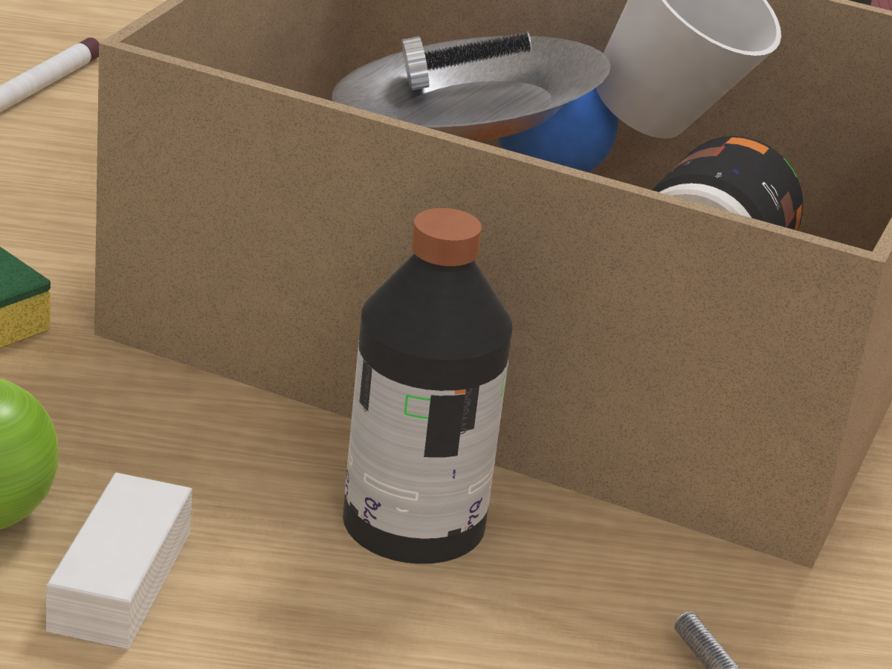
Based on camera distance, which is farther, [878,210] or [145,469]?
[878,210]

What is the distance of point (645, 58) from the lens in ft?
3.78

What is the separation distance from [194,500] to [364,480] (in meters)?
0.09

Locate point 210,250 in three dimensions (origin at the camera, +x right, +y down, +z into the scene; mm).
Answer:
(-120, -43, 1082)

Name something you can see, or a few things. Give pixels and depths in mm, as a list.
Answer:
- block (119, 560): 931 mm
- cup (682, 59): 1139 mm

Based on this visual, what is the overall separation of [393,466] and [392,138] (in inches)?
6.23

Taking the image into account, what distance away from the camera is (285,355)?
1.09 metres

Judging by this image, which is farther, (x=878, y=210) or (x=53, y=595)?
(x=878, y=210)

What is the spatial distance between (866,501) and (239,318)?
1.095 feet

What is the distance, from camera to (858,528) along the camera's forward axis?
105.6 cm

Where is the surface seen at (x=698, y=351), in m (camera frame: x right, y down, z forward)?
(0.118, 0.008, 0.994)

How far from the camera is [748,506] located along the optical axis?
40.22 inches

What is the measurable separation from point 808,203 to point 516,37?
0.21m

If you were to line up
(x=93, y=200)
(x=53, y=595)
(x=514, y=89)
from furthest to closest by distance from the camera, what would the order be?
(x=93, y=200) > (x=514, y=89) > (x=53, y=595)

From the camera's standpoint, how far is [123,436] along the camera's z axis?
3.478 ft

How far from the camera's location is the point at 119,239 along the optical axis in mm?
1103

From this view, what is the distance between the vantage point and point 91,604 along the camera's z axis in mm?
913

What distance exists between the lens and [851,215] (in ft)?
4.12
